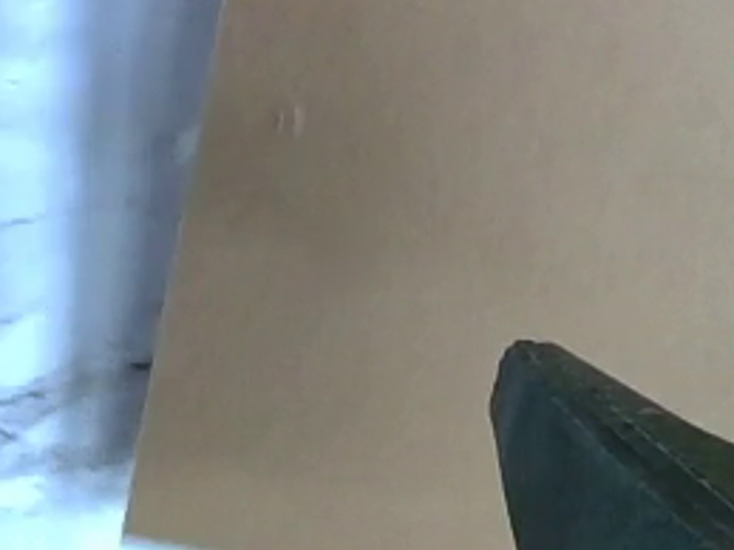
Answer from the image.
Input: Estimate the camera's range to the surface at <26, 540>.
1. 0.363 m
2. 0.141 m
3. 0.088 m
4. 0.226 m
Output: 4
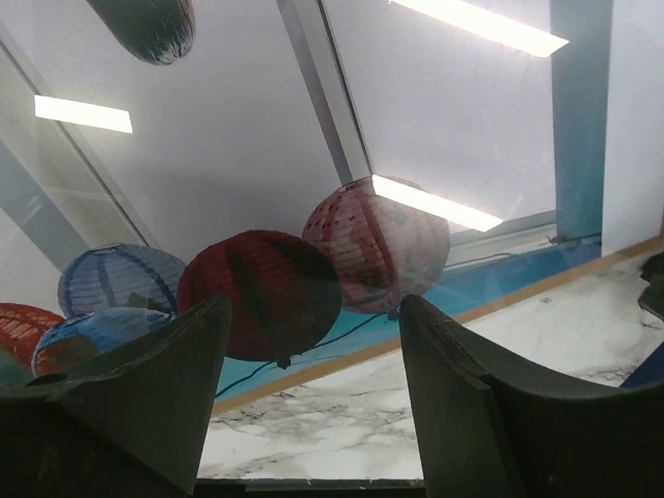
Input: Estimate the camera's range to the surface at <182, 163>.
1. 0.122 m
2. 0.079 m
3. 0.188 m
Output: 1
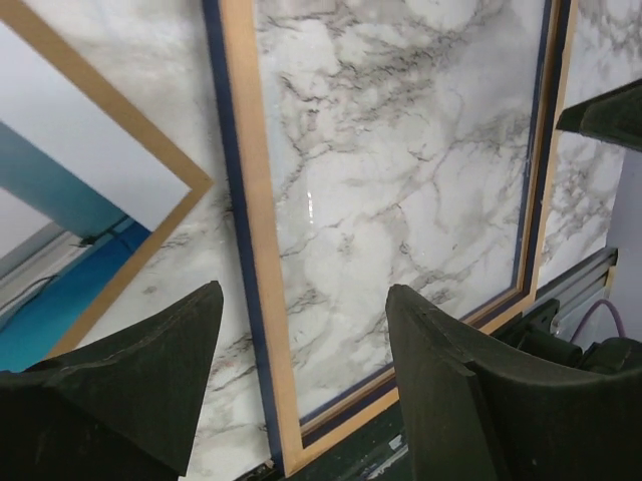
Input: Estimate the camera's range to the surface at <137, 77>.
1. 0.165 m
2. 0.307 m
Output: 1
